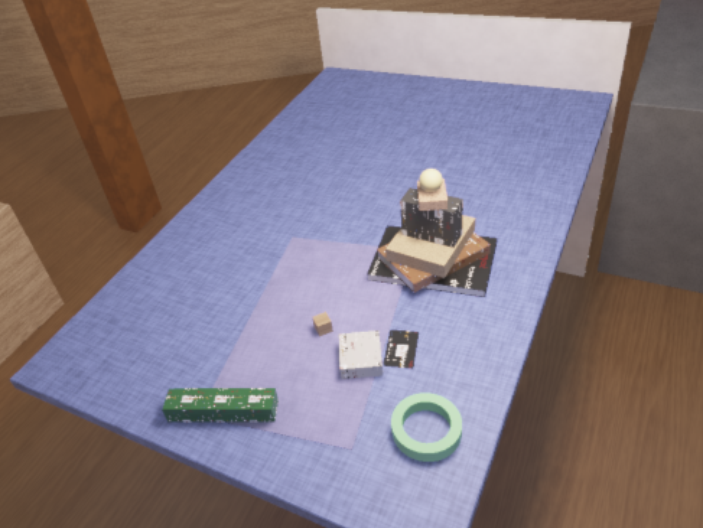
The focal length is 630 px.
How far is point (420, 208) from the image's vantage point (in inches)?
46.51

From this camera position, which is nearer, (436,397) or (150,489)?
(436,397)

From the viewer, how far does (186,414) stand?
106.3 centimetres

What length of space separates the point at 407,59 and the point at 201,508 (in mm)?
1422

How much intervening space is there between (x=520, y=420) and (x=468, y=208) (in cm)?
70.2

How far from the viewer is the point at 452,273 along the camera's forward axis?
49.66 inches

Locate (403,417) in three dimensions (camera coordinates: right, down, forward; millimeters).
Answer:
(82, 245, 1029)

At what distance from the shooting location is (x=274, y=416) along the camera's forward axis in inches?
41.81

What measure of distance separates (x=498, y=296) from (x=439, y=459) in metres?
0.37

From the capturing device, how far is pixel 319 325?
1.18m

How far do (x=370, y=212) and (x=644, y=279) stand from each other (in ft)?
3.79

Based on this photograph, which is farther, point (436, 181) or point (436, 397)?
point (436, 181)

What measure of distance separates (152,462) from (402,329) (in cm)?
101.5

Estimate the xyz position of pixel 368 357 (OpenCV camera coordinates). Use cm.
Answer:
(3.0, 16.1, 111.1)

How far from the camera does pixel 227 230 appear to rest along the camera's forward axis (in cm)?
146.9

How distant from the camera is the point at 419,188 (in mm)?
1203

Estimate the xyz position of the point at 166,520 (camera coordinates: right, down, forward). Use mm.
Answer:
(-490, 680, 1677)

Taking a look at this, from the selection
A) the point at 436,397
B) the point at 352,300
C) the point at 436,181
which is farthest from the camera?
the point at 352,300

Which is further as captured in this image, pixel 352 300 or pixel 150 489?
pixel 150 489

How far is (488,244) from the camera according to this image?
127.9 cm

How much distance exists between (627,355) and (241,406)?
133.7 centimetres

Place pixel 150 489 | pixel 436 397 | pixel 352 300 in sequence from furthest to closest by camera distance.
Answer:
pixel 150 489, pixel 352 300, pixel 436 397

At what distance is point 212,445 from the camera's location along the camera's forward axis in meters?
1.04
